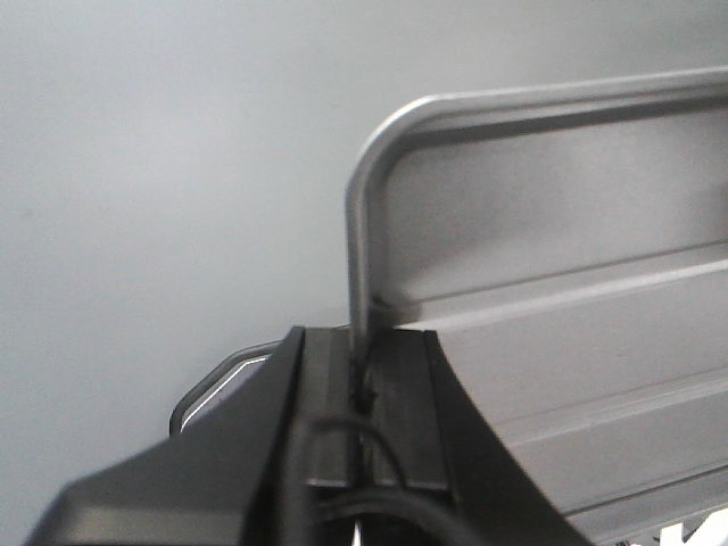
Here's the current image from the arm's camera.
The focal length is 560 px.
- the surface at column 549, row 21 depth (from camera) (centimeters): 103.0
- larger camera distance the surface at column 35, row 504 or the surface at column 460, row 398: surface at column 35, row 504
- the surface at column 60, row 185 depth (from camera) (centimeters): 93.7
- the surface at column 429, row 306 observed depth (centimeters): 16.0
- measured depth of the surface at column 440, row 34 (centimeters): 105.0
